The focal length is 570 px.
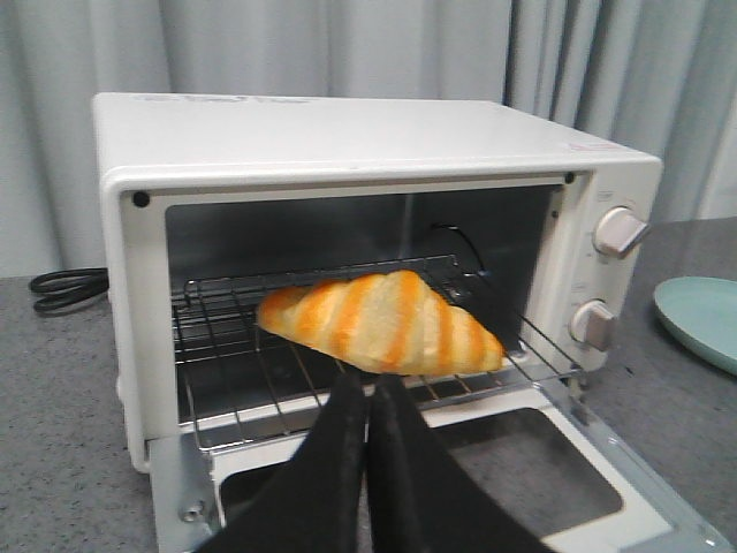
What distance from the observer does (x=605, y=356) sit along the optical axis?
438 millimetres

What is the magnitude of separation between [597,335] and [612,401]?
0.083 metres

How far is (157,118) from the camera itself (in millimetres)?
365

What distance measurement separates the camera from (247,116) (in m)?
0.388

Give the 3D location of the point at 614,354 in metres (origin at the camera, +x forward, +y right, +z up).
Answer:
(0.522, 0.224, -0.092)

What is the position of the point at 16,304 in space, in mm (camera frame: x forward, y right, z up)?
(551, -339, -49)

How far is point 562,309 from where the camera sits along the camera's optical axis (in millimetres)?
411

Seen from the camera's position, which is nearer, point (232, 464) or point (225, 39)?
point (232, 464)

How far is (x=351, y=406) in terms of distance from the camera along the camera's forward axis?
95 mm

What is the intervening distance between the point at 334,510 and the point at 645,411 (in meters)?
0.453

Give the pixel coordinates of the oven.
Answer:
[347,151]

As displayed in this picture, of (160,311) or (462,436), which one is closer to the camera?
(160,311)

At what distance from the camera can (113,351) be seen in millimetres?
490

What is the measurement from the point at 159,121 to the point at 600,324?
329 millimetres

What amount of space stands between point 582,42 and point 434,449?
733mm

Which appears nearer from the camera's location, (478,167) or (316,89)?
(478,167)

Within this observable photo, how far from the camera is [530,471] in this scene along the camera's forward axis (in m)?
0.380

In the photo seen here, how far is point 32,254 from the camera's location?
0.589 meters
